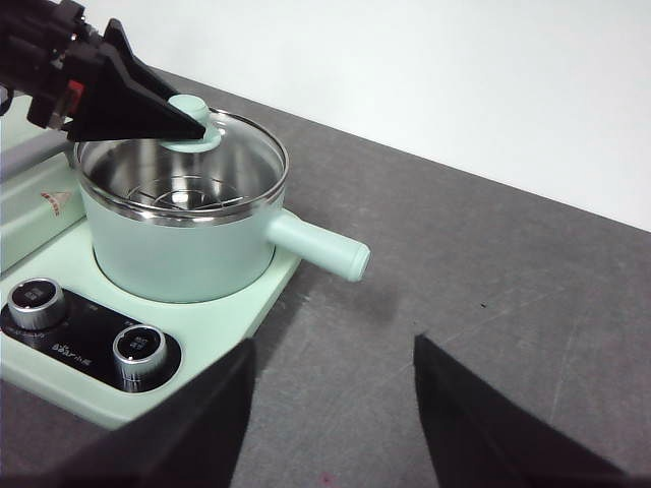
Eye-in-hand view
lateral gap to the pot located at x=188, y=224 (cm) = left 10.0
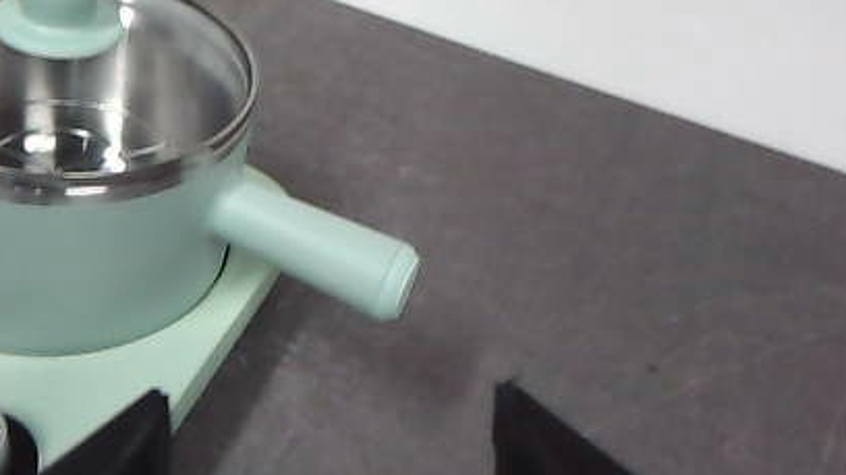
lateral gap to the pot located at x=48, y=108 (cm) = left 12.2
